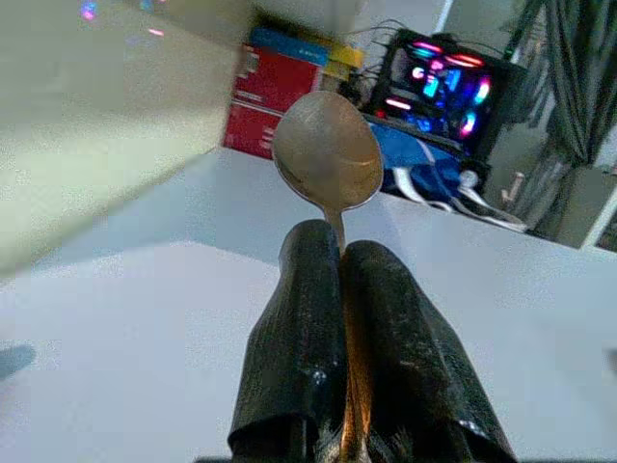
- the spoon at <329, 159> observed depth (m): 0.13
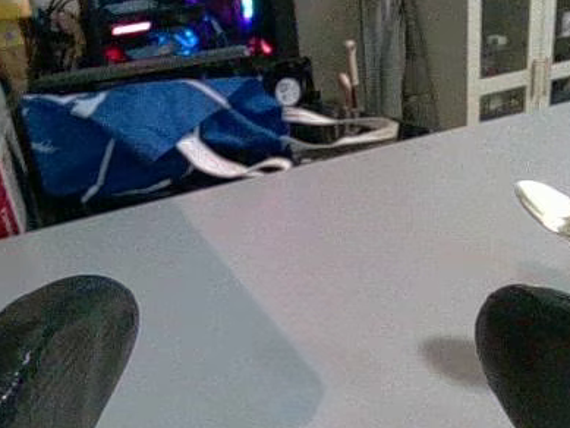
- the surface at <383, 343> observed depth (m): 0.38
